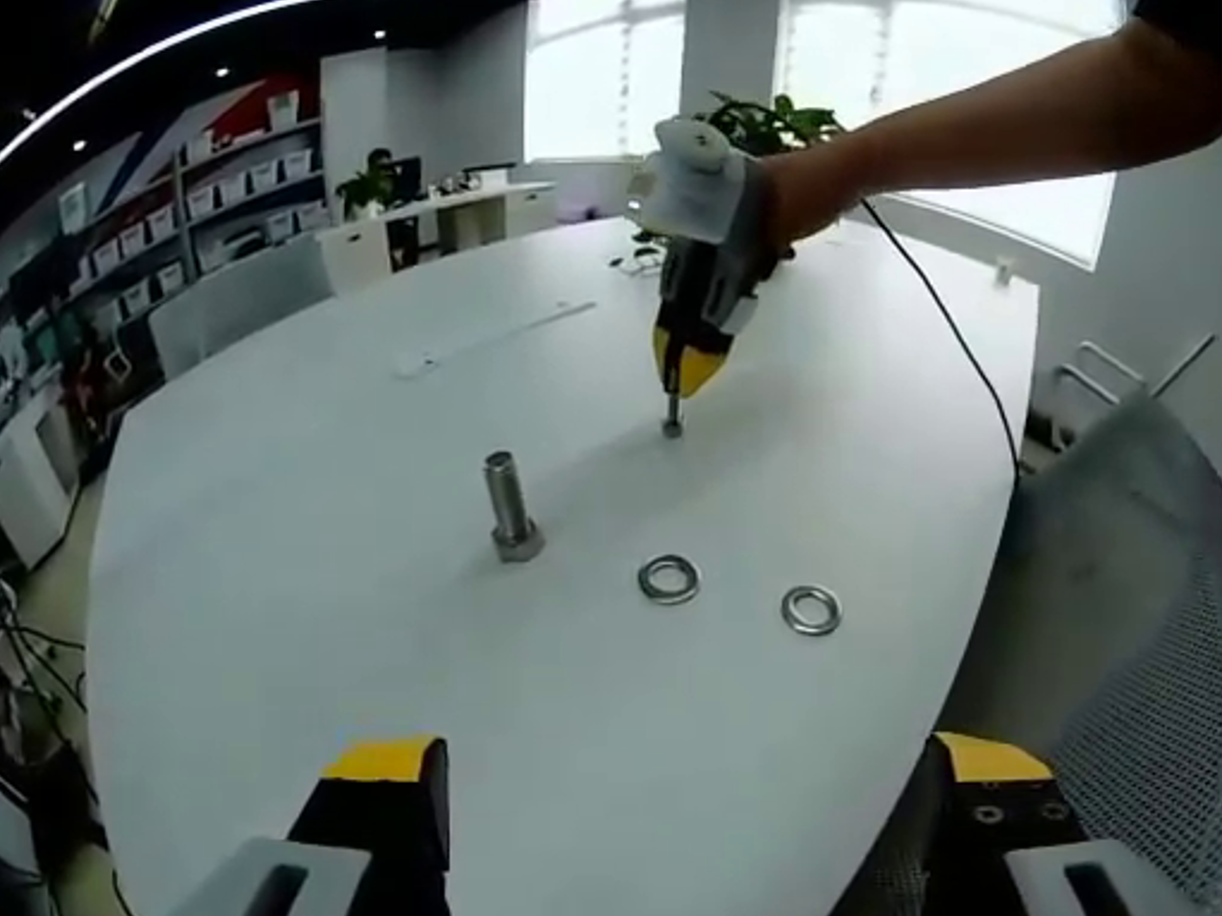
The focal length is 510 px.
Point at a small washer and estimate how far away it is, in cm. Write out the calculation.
Pixel: (668, 563)
Endpoints: (639, 579), (699, 579)
Size in the image = 699 − 639 = 60 px
Real size ≈ 3.4 cm
Depth = focal length × real size / size in the image = 510 × 3.4 / 60 = 28.9 cm
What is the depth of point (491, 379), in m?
0.48
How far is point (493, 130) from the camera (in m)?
2.94
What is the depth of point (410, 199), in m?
2.40
